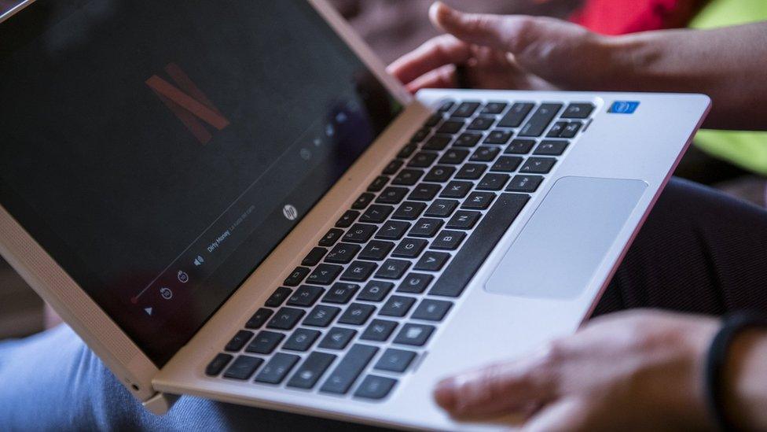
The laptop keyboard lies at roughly 24.5 inches from the camera.
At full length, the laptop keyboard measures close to 9.4 inches.
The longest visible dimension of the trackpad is 3.7 inches.
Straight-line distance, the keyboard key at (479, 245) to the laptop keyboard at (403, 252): 1.7 inches.
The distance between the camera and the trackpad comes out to 23.2 inches.
